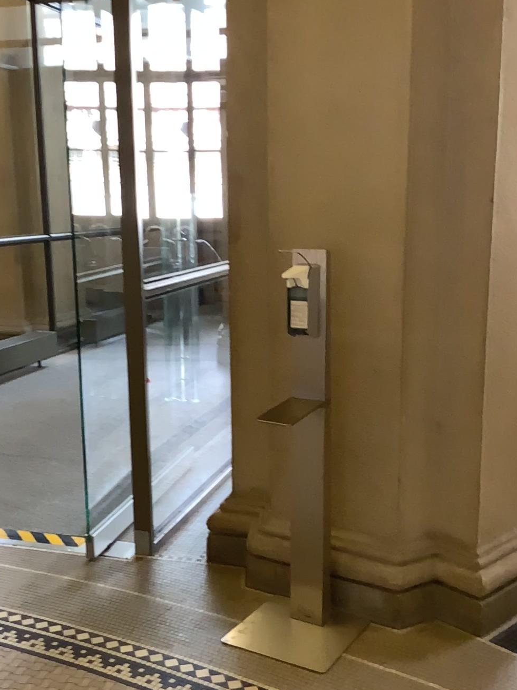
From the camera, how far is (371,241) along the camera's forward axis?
9.51 ft

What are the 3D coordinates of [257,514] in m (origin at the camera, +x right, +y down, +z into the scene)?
(0.00, 0.69, 3.42)

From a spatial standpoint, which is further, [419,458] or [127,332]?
[127,332]

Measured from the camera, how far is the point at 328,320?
2900 mm

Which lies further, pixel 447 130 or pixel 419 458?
pixel 419 458

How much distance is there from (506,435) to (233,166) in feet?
4.89

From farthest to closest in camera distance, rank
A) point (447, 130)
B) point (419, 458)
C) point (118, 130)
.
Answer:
point (118, 130)
point (419, 458)
point (447, 130)

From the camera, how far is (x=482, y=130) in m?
2.78

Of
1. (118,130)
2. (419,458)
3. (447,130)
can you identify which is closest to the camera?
(447,130)

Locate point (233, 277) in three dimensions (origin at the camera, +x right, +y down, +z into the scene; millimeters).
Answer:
(-104, -284, 3527)

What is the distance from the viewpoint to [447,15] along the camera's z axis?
9.17 ft

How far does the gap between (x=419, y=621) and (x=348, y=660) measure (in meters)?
0.36

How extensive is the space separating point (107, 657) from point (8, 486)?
5.96ft

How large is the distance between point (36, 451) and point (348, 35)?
3114 millimetres

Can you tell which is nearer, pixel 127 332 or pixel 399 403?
pixel 399 403

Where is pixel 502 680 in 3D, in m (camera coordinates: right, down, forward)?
(0.77, 1.06, 2.65)

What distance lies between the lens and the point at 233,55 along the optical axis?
3.28 metres

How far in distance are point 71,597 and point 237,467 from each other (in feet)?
2.82

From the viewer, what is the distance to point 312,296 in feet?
9.12

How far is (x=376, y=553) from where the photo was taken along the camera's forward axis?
10.0 ft

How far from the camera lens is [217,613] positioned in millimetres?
3076

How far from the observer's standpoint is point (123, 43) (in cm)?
325

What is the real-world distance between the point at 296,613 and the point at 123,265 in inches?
60.0
